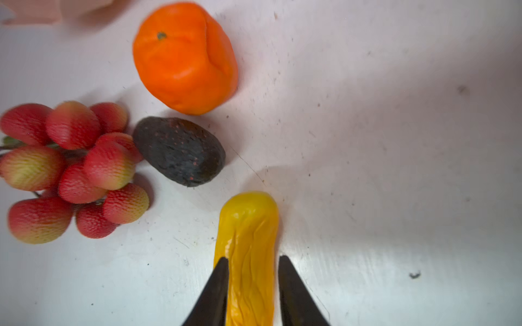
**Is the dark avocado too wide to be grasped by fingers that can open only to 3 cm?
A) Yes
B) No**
A

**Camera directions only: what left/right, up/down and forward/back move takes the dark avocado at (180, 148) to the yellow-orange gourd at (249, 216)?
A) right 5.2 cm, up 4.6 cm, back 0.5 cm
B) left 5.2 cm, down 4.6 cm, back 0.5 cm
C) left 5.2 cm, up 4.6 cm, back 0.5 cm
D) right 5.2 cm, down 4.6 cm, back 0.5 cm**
D

